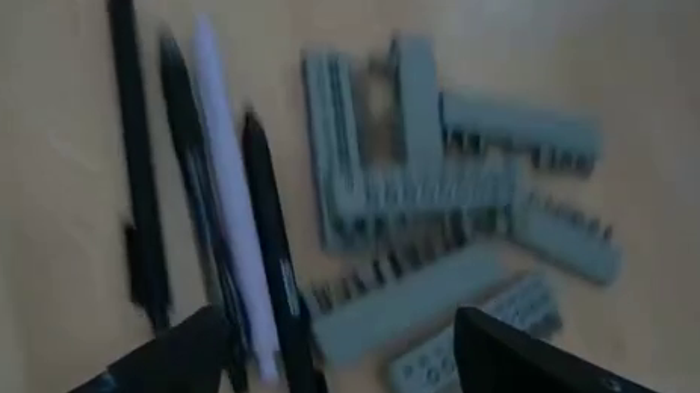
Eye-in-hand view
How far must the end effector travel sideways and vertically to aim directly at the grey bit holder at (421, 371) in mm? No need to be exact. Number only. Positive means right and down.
[37, 55]
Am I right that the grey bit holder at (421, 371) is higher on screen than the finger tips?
no
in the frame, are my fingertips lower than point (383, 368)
no
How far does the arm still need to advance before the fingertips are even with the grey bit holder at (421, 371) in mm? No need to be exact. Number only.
58
